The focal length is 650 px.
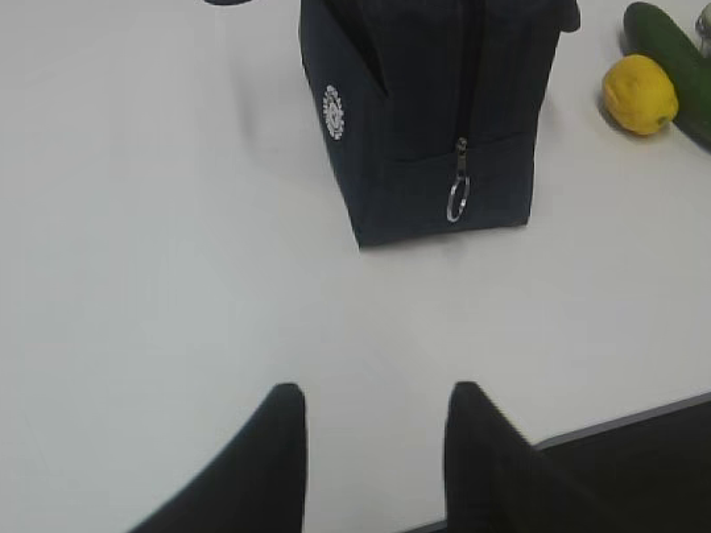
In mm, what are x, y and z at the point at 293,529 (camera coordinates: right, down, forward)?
(-10, 43, 107)

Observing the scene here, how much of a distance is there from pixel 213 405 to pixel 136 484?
0.053m

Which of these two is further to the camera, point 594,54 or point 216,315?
point 594,54

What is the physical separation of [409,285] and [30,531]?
0.776ft

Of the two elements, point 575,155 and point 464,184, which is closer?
point 464,184

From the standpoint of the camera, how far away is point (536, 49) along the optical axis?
0.326 meters

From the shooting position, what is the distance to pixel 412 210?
0.386 meters

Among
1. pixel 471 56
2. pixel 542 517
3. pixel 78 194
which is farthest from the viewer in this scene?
pixel 78 194

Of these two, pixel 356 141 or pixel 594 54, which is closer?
pixel 356 141

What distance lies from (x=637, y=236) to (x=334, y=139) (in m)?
0.211

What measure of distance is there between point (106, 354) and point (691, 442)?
94.2cm

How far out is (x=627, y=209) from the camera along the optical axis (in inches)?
17.51

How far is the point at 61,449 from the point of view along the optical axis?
0.338 meters

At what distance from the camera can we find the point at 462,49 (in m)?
0.314

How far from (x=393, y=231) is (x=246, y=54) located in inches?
9.25

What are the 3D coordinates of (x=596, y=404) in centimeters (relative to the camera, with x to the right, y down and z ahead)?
(13.3, 7.6, 35.8)

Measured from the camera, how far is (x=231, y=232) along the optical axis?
0.426 m

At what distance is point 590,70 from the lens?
534 millimetres

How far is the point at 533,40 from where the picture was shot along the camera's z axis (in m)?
0.322

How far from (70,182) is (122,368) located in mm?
155

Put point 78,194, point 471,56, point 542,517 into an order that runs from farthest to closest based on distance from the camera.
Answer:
1. point 78,194
2. point 471,56
3. point 542,517

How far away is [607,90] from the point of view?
48.7 centimetres

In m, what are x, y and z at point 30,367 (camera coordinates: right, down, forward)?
(-0.179, 0.056, 0.365)
